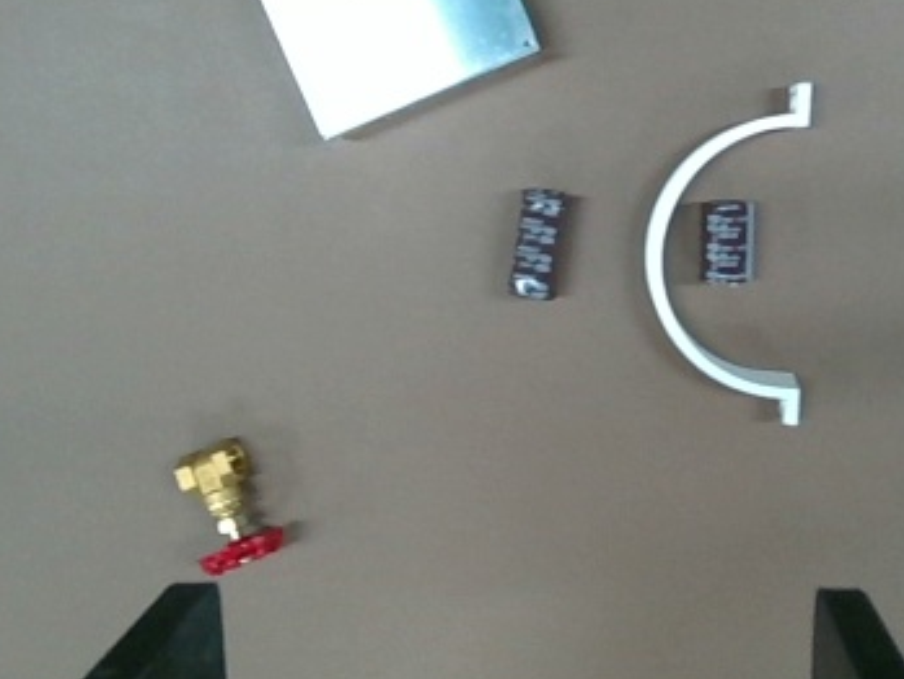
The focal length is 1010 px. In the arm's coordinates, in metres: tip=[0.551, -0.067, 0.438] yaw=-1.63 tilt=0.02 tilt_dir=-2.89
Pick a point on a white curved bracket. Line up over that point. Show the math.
White curved bracket: at (775, 384)
Where the gripper would land: (558, 291)
Offset right in the image ≈ 0.127 m
Offset up in the image ≈ -0.059 m
Image right, in the arm's axes = (cos(yaw), sin(yaw)) = (cos(-1.63), sin(-1.63)) = (-0.059, -0.998)
Image up, in the arm's axes = (-sin(yaw), cos(yaw)) = (0.998, -0.059)
Move = offset right × image right + offset up × image up = 0.127 × (-0.059, -0.998) + (-0.059) × (0.998, -0.059) = (-0.066, -0.123) m
New position = tip + move = (0.551, -0.067) + (-0.066, -0.123) = (0.485, -0.190) m
Distance to move = √((-0.066)² + (-0.123)²) = 0.140 m
Lined up already (within 0.02 m)? 0.140 ≥ 0.02, so no
